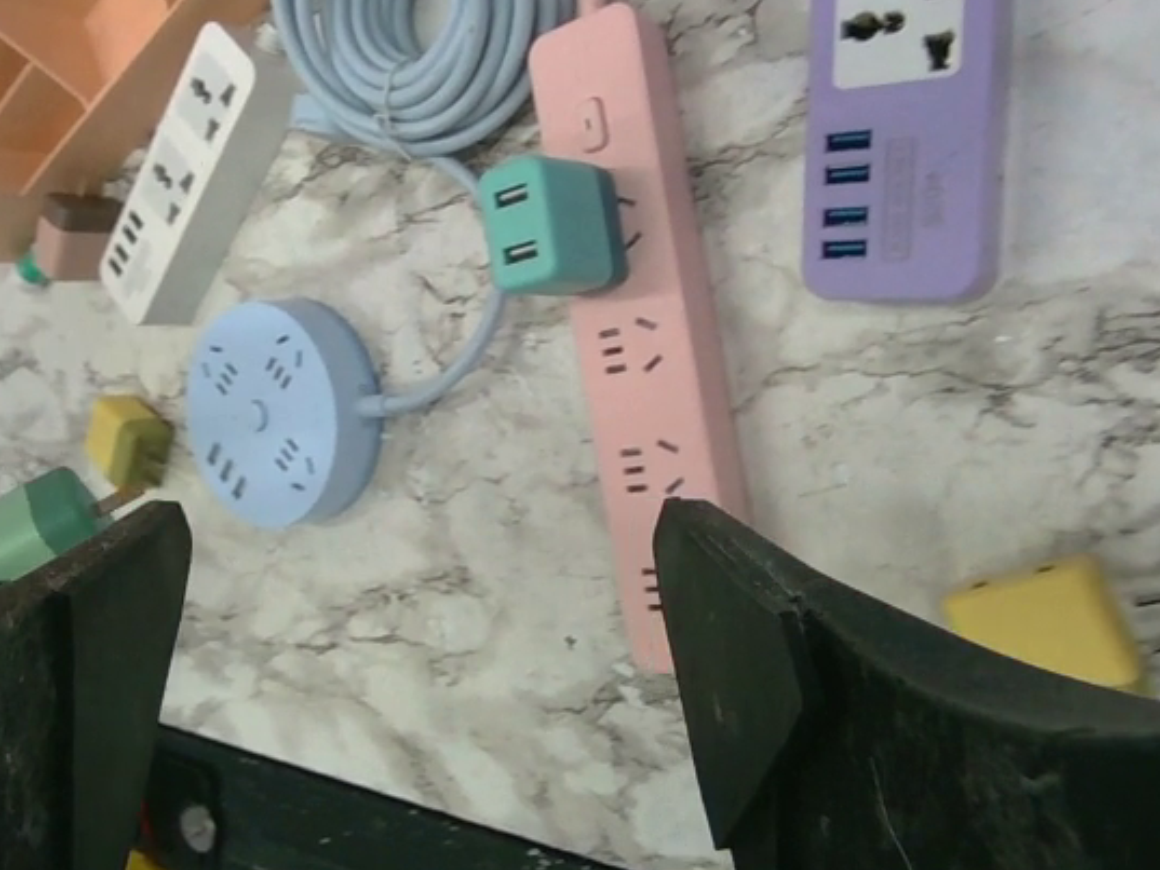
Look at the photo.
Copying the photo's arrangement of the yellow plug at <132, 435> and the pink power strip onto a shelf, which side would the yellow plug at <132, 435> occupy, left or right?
left
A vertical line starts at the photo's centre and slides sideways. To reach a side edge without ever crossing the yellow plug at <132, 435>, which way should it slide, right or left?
right
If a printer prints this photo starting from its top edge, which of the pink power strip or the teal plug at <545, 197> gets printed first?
the teal plug
